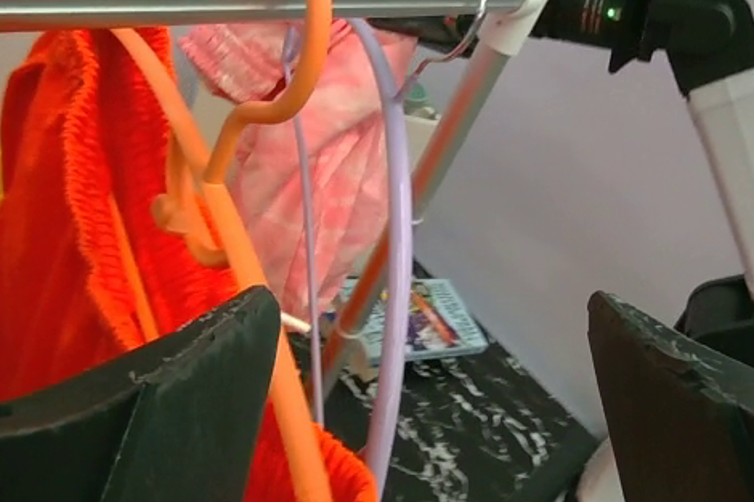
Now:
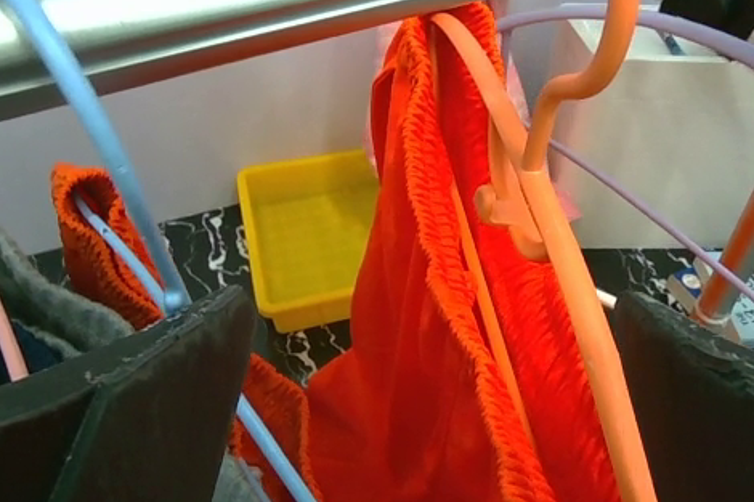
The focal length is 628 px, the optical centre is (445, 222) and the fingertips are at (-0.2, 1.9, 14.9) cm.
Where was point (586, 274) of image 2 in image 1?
[267, 281]
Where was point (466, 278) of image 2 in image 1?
[126, 288]
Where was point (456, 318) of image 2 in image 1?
[121, 325]
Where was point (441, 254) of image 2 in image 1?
[102, 262]
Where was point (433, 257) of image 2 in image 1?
[95, 264]
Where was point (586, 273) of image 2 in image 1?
[267, 280]
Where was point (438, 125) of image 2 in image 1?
[98, 133]
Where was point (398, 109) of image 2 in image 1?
[47, 109]
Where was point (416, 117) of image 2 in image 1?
[78, 120]
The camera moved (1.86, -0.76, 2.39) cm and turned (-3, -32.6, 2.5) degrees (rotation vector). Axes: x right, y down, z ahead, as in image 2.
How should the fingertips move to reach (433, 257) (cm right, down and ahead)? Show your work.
Match in image 1: (95, 264)
Lens distortion: too large to triangulate
Estimated depth ≈ 23.7 cm
Right of the camera = (x - centre x) · depth / focal length = (433 - 445) · 23.7 / 628 = -0.5 cm
Down from the camera = (y - centre y) · depth / focal length = (257 - 222) · 23.7 / 628 = 1.3 cm
From the fingertips = (right, down, depth) - fingertips = (-0.5, 1.3, 23.7) - (-0.2, 1.9, 14.9) = (-0.3, -0.6, 8.8) cm
Between the fingers? no
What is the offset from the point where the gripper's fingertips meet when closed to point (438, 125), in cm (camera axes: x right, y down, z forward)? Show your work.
Match in image 1: (98, 133)
Lens distortion: too large to triangulate
Estimated depth ≈ 29.3 cm
Right of the camera = (x - centre x) · depth / focal length = (438 - 445) · 29.3 / 628 = -0.3 cm
Down from the camera = (y - centre y) · depth / focal length = (125 - 222) · 29.3 / 628 = -4.5 cm
From the fingertips = (right, down, depth) - fingertips = (-0.3, -4.5, 29.3) - (-0.2, 1.9, 14.9) = (-0.1, -6.4, 14.4) cm
Between the fingers? no
